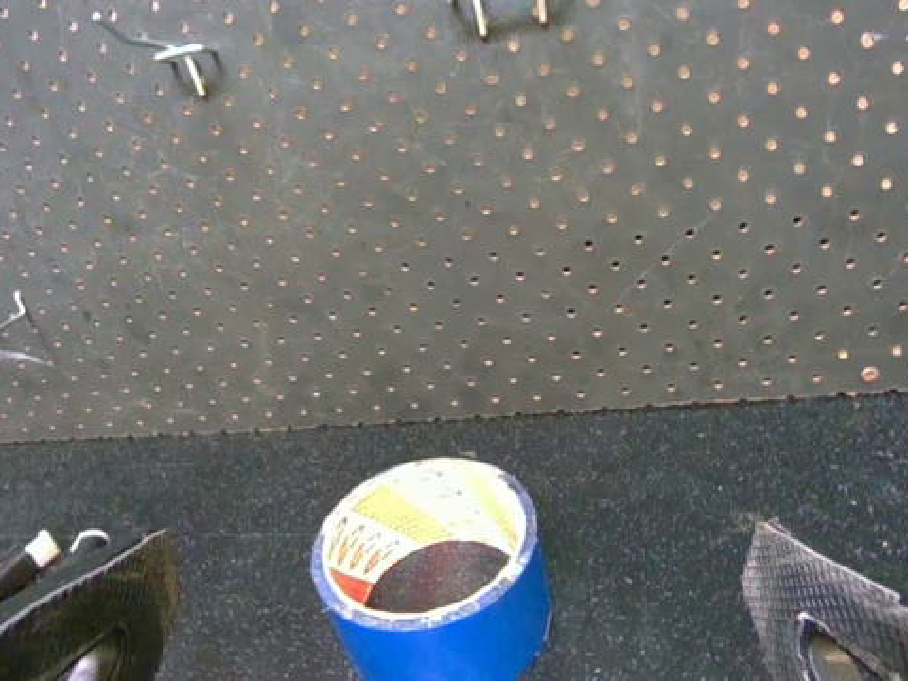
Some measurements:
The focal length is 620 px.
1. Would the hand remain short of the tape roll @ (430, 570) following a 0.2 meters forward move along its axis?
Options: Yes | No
No
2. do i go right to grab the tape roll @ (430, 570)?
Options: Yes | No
No
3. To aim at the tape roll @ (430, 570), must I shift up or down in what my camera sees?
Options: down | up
down
